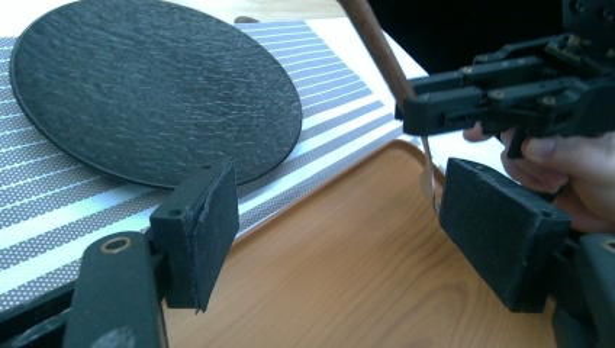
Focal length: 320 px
Q: What's the depth of the striped placemat @ x=44, y=210 in this frame?
A) 0.103 m
B) 0.034 m
C) 0.180 m
D) 0.059 m
A: C)
Q: Determine whether pixel x=554, y=254 or pixel x=502, y=309 is closer to the camera.
A) pixel x=554, y=254
B) pixel x=502, y=309
A: A)
Q: Which has the lower depth value, pixel x=102, y=308 or pixel x=73, y=34?
A) pixel x=102, y=308
B) pixel x=73, y=34
A: A)
Q: So how far away from us is pixel x=2, y=167 in this picture?
A) 0.183 m
B) 0.130 m
C) 0.092 m
D) 0.259 m
A: A)
